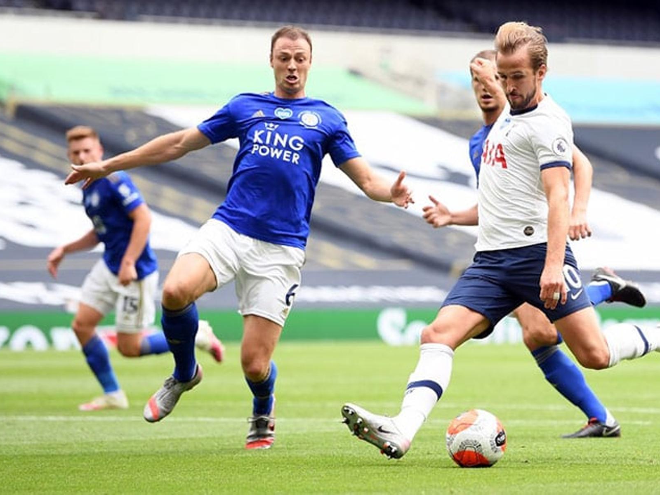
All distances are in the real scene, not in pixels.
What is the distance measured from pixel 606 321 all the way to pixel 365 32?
1775 centimetres

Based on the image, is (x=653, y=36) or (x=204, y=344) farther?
(x=653, y=36)

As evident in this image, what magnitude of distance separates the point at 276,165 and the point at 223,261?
630mm

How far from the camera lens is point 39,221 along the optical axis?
54763 mm

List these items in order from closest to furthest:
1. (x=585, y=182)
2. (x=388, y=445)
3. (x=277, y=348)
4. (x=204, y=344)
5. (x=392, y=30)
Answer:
(x=388, y=445) < (x=585, y=182) < (x=204, y=344) < (x=277, y=348) < (x=392, y=30)

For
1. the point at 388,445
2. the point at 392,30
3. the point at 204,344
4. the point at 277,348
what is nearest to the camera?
the point at 388,445

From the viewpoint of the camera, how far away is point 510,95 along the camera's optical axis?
14.5m

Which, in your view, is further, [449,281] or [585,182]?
[449,281]

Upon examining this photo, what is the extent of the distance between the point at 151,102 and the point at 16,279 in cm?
1159

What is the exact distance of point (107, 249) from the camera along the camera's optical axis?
24.4 meters

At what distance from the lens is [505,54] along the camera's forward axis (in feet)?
46.4

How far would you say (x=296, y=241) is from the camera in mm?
16611

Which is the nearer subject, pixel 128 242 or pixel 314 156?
pixel 314 156

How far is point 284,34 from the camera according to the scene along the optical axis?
16503mm

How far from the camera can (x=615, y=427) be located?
1800 cm

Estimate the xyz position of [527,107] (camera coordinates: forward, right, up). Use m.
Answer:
(14.47, 0.98, 0.70)

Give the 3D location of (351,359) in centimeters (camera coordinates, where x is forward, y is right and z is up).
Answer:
(3862, 28, -148)

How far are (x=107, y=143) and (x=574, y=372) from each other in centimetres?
4116

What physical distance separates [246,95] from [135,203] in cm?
680

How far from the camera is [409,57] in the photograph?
224 feet

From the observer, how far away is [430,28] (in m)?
70.4

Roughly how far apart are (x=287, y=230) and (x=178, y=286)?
1025 millimetres

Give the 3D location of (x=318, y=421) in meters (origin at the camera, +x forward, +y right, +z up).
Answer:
(21.28, -0.09, -1.27)
